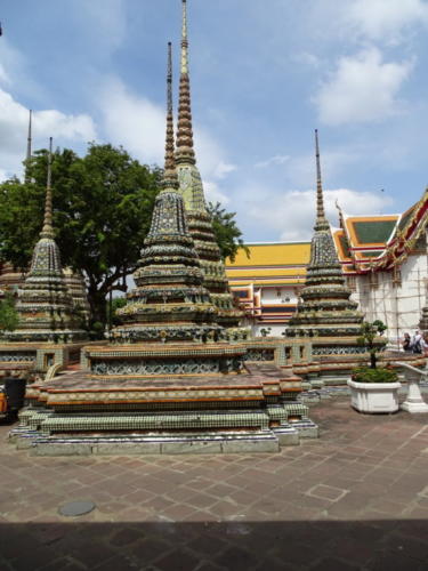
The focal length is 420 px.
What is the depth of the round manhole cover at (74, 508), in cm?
459.4
